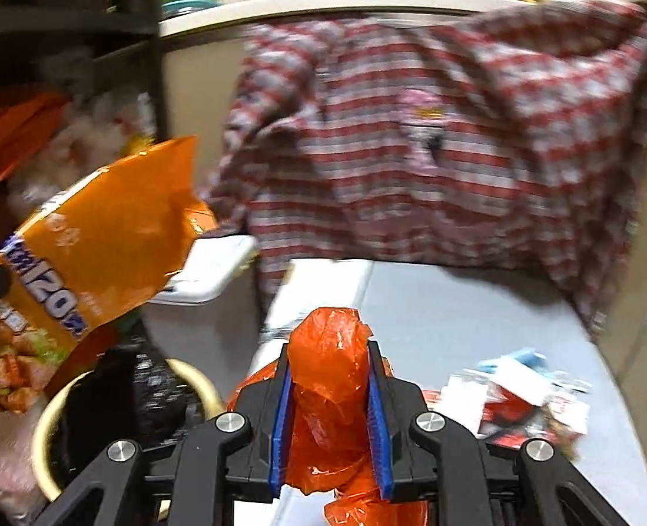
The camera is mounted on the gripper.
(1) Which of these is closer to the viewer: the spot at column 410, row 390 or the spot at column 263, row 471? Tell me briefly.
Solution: Closer: the spot at column 263, row 471
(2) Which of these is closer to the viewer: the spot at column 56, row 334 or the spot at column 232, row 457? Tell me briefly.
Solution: Closer: the spot at column 232, row 457
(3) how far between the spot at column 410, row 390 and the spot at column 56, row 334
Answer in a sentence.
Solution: My estimate is 23.2 cm.
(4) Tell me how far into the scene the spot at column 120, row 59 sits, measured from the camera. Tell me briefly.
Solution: 64.9 cm.
